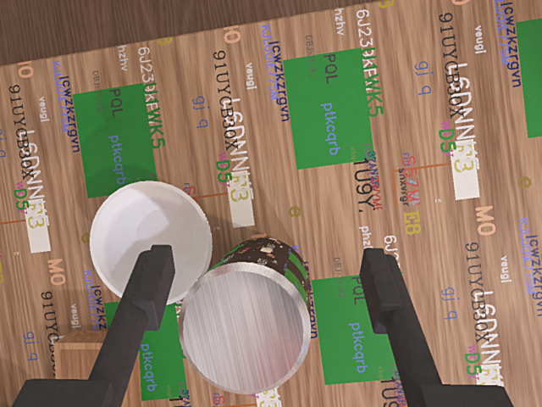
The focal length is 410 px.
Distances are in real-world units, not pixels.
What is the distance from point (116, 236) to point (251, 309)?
~0.156 m
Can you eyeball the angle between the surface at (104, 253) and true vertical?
~20 degrees
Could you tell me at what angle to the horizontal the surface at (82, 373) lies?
~0 degrees
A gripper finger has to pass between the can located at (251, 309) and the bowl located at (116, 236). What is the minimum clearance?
~0.004 m
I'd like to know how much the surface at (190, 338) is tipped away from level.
~0 degrees
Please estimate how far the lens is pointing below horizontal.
~84 degrees
